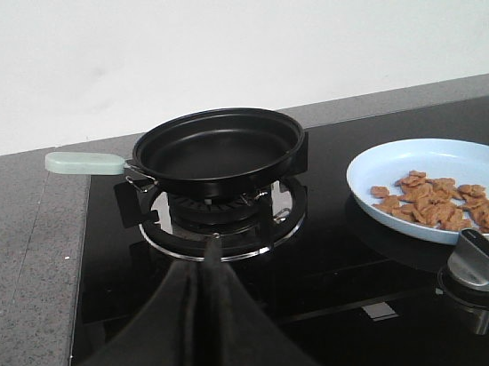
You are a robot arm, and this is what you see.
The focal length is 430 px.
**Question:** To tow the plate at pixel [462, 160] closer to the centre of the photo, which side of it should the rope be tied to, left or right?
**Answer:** left

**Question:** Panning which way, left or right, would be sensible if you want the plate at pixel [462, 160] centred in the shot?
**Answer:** right

